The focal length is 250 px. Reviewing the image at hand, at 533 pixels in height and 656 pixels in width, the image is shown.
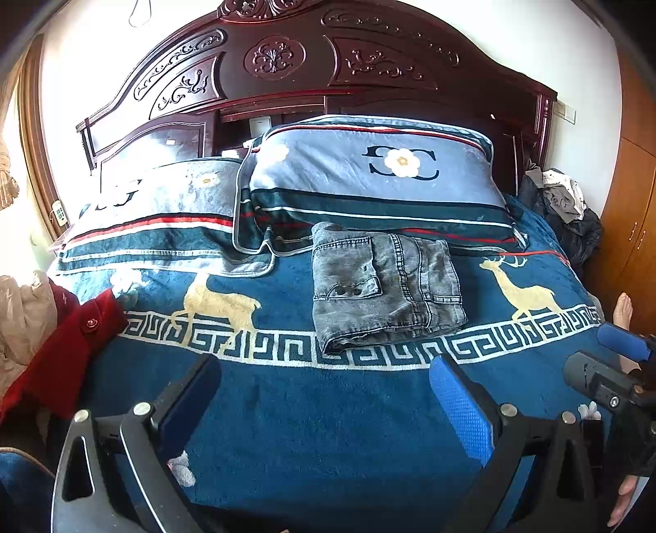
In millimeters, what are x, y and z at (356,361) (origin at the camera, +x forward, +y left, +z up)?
(315, -42, -105)

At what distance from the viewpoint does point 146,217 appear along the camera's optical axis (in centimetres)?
45.5

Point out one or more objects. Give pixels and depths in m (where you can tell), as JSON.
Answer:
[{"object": "carved dark wood headboard", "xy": [287, 62]}, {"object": "blue deer-pattern blanket", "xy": [312, 410], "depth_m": 0.261}, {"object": "red garment", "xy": [62, 349]}, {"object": "wooden wardrobe", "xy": [632, 230]}]

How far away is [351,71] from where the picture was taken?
617 mm

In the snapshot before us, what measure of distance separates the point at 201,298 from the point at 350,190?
14.75 inches

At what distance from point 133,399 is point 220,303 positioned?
214 millimetres

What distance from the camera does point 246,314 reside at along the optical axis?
1.238 ft

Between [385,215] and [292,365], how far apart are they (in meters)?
0.367

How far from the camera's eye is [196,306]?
385 mm

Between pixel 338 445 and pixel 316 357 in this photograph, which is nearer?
pixel 338 445

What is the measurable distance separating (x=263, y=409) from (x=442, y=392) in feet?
0.757

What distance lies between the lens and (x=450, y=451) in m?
0.206

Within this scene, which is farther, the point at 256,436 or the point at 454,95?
the point at 454,95

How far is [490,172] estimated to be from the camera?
0.540m

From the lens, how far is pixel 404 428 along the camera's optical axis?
23.7 centimetres

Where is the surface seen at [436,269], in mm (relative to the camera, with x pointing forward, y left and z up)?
(374, -179, 19)

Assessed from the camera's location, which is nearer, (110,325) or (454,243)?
(110,325)

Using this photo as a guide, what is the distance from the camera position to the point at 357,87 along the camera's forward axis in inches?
25.41
